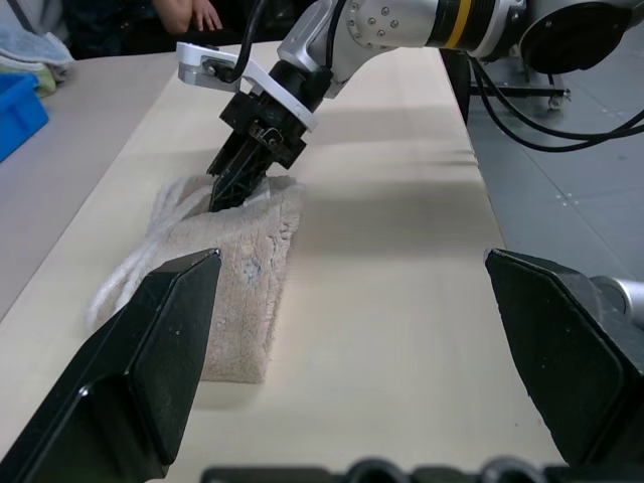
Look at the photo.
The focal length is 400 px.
line length the spot at (x=556, y=269) to the spot at (x=161, y=78) (cm):
61.7
greater camera distance (the spot at (x=161, y=78), the spot at (x=358, y=169)):
spot at (x=161, y=78)
range the spot at (x=316, y=56) to the spot at (x=391, y=185) (cm):
12.2
the spot at (x=391, y=185) range from camera (cm):
35.0
lens-to-spot at (x=556, y=269) distance (cm):
7.8
measured distance the spot at (x=358, y=169) to the spot at (x=439, y=326) (cm):
17.4
depth at the spot at (x=316, y=56) (cm):
30.8
